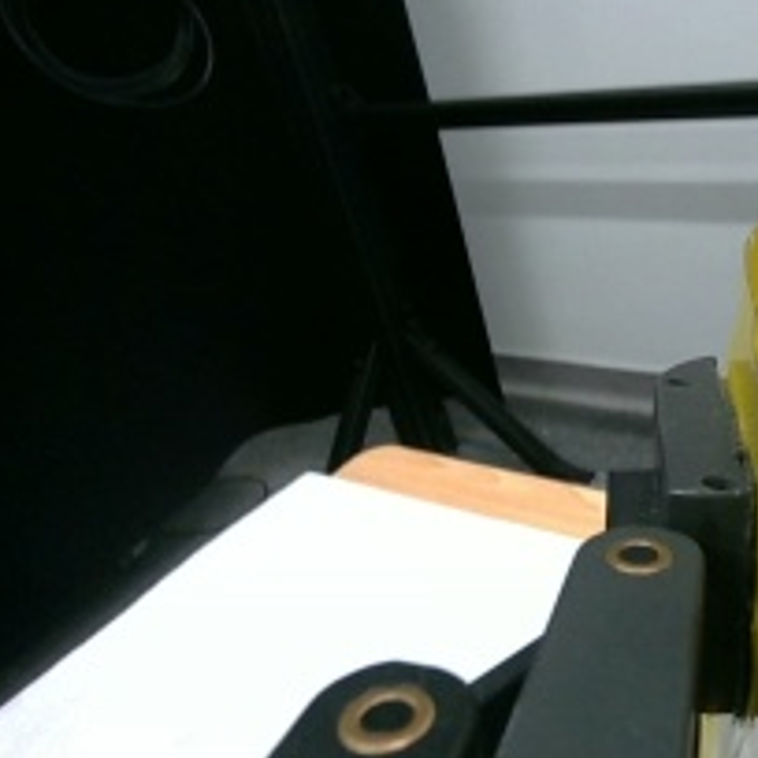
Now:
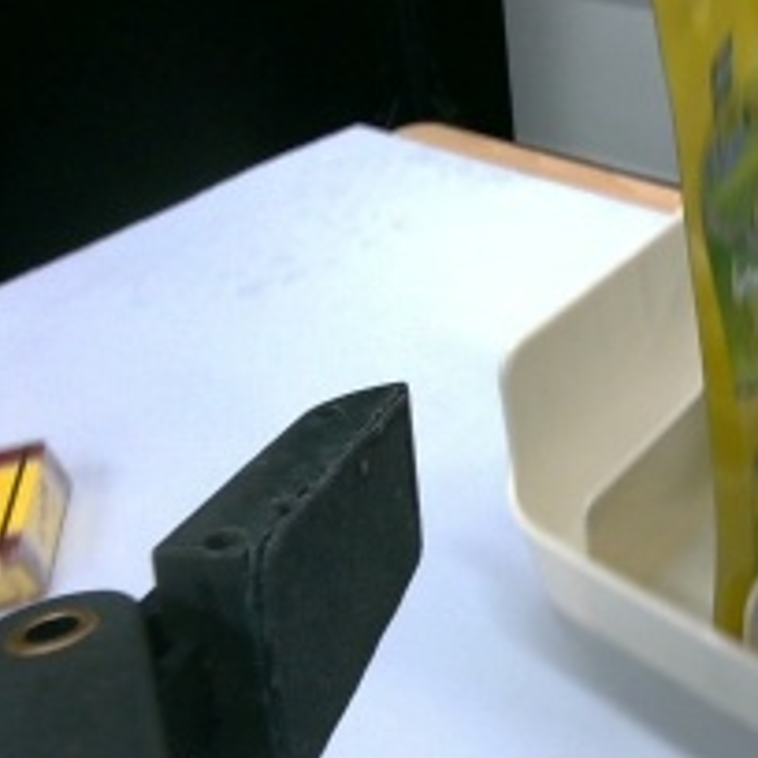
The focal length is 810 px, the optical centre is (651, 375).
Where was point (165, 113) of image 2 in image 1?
[147, 398]
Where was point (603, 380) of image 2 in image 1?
out of view
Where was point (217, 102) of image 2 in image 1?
[198, 377]
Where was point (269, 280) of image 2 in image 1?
[204, 719]
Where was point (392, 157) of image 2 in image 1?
[340, 511]
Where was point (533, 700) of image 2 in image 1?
out of view
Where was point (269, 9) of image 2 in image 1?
[241, 282]
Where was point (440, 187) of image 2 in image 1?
[390, 548]
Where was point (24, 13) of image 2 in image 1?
[2, 336]
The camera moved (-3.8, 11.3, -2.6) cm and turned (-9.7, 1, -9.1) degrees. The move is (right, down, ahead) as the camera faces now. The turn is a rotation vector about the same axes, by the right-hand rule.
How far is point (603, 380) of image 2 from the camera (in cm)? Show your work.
Match in image 1: out of view, so can't triangulate
Depth ≈ 27.1 cm
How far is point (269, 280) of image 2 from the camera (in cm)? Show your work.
Match in image 1: (204, 719)
Lens distortion: small
Without the rotation = (204, 719) rotated by (9.7, -1, 9.1) degrees = (171, 498)
Shift in y = 498 - 280 = 218 px
Pixels from centre = 498 - 375 = 123 px
Depth = (focal length · move down - pixels from centre · move ahead) / shift = (810 · 11.3 - 123 · (-2.6)) / 218 = (9153 - (-319.8)) / 218 = 9472.8 / 218 = 43.5 cm
